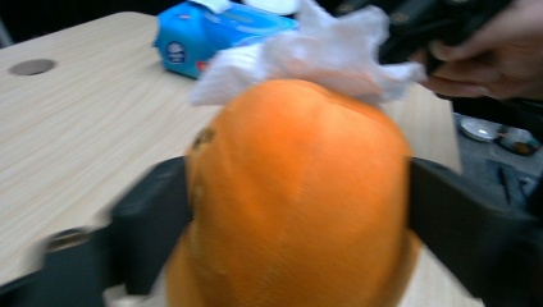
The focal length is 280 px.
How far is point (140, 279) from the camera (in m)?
0.058
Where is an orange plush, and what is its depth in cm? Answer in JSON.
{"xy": [296, 239], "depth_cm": 7.2}
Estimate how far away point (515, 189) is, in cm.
113.4
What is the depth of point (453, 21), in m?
0.121
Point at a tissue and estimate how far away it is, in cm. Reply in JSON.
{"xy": [323, 54], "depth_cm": 10.5}
